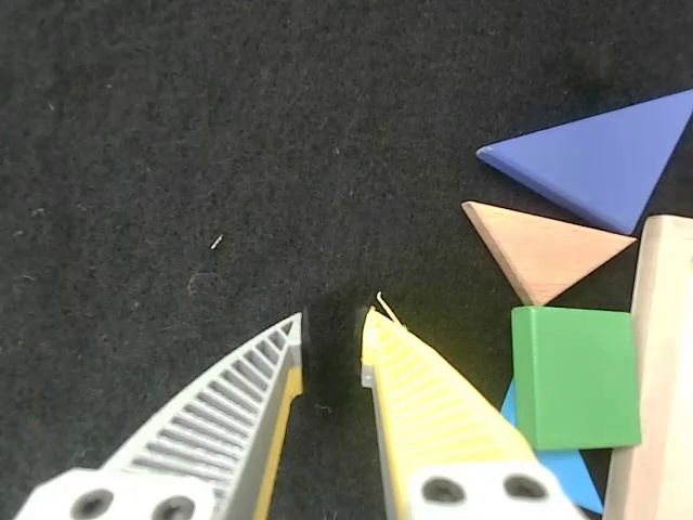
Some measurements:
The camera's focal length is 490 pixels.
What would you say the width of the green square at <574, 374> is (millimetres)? 33 millimetres
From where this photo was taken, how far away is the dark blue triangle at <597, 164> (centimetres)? 13.7 centimetres
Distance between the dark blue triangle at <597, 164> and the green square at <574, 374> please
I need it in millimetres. 58 millimetres
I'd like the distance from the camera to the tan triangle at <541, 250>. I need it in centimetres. 13.3 centimetres
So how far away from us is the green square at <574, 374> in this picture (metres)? 0.129 metres
